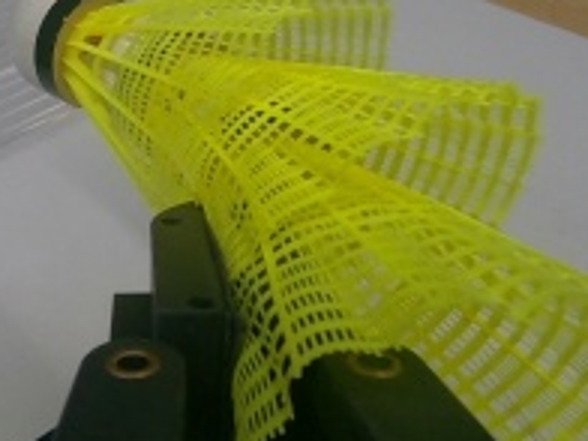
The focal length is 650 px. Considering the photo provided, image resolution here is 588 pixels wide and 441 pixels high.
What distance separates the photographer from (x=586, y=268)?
252mm

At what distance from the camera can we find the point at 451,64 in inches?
13.34

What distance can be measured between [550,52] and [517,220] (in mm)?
127

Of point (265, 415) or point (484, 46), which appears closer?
point (265, 415)

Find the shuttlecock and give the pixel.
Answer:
(367,187)

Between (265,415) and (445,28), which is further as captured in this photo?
(445,28)

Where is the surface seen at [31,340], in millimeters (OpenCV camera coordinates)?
(-85, 40, 202)

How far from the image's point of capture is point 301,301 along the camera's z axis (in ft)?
0.267

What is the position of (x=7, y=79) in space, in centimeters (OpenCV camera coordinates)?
(-11.4, -5.7, 24.4)

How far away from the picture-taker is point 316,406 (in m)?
0.073

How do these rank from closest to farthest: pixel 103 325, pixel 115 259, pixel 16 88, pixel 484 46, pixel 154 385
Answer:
pixel 154 385, pixel 103 325, pixel 115 259, pixel 16 88, pixel 484 46

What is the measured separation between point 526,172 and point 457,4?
0.138 m

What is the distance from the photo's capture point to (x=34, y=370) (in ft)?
0.638

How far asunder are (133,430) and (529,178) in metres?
0.252

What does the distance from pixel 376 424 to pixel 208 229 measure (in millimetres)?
41

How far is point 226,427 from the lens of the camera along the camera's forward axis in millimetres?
80

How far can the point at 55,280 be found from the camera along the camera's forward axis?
22.0 centimetres

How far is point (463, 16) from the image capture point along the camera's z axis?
0.372 metres
